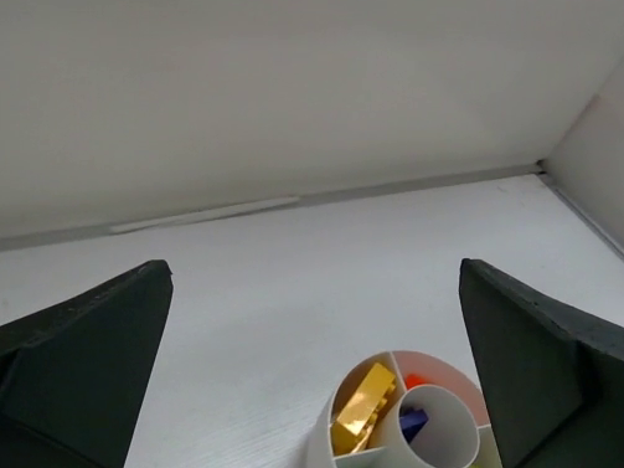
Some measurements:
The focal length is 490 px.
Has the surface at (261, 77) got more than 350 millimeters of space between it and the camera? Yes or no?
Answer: yes
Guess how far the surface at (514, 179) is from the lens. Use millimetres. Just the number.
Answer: 819
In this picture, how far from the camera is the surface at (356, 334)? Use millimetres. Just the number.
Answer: 520
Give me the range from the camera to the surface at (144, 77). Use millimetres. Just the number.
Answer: 423
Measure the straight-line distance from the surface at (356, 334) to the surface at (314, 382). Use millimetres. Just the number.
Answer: 76
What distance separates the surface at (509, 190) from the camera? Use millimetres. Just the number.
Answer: 793
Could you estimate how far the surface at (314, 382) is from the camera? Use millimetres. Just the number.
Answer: 470
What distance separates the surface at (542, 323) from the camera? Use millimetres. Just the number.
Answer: 91
